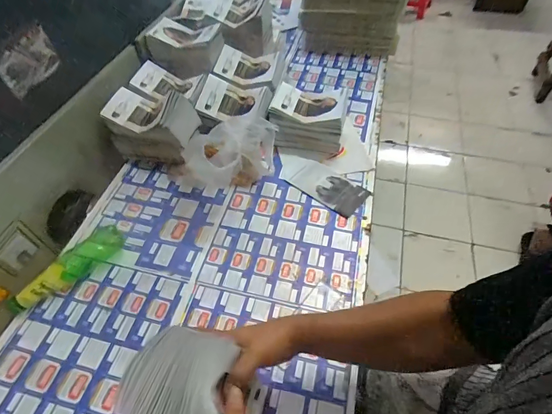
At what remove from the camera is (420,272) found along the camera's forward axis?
58.77 inches

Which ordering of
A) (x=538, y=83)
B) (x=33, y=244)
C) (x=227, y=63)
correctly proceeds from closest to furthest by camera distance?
1. (x=33, y=244)
2. (x=227, y=63)
3. (x=538, y=83)

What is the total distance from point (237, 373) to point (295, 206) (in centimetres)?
42.3

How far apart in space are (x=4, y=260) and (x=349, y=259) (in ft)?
2.166

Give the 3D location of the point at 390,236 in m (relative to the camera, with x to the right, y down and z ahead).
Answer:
(0.537, 0.139, 1.577)

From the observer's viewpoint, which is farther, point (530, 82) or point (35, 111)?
point (530, 82)

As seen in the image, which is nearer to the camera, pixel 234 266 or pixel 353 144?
pixel 234 266

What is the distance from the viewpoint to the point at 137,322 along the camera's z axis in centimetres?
59.2

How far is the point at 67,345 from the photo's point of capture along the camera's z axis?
56.9 cm

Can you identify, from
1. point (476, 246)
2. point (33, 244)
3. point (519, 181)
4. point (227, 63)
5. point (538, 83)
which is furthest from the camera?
point (538, 83)

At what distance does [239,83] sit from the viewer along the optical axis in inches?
37.12

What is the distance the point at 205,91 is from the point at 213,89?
24 millimetres

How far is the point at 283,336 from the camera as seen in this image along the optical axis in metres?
0.419

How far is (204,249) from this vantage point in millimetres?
681

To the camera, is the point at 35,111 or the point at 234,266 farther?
the point at 35,111

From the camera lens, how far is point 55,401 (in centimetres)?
52.0

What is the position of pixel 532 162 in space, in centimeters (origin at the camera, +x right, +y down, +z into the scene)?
(143.1, -24.8, 187.4)

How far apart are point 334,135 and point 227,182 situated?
1.042 ft

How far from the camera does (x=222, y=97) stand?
35.12 inches

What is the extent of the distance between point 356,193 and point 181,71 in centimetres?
66.3

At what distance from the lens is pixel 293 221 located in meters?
0.730

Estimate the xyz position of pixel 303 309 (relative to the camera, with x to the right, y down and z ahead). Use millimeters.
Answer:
(50, 184, 602)

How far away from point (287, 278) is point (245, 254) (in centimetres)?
9.8
